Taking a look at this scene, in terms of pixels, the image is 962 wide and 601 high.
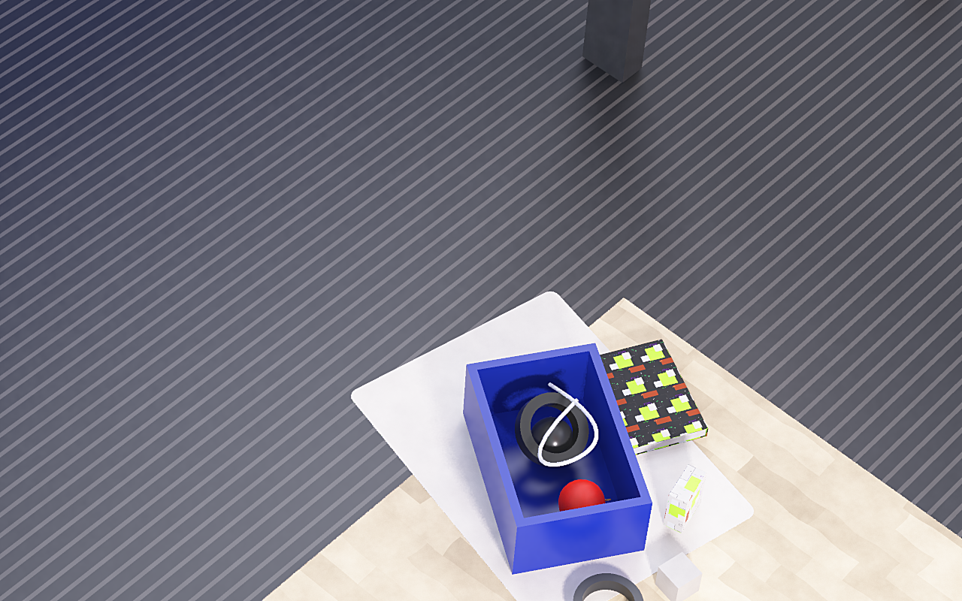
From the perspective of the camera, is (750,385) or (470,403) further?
(750,385)

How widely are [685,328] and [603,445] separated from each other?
1233mm

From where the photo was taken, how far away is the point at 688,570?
3441 millimetres

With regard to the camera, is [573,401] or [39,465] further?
[39,465]

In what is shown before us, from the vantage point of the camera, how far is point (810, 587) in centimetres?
348.6

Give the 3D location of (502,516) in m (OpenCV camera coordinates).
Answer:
(0.031, 0.313, 3.477)

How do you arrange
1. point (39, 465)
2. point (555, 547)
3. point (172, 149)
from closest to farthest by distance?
point (555, 547) < point (39, 465) < point (172, 149)

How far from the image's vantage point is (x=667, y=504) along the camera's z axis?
3502 millimetres

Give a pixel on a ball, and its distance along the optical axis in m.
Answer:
[556,436], 3.559 m

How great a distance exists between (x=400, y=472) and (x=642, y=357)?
3.097 feet

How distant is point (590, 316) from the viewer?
4809 mm

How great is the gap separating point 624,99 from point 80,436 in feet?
4.70

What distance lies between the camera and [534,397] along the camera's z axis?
3.65m

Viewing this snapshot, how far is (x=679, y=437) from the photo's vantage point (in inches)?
143.03

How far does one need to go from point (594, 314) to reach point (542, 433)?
50.02 inches

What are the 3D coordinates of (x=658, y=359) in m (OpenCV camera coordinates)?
(0.275, 0.091, 3.719)

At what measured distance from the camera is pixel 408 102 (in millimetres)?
5172

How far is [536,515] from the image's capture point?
3540 millimetres
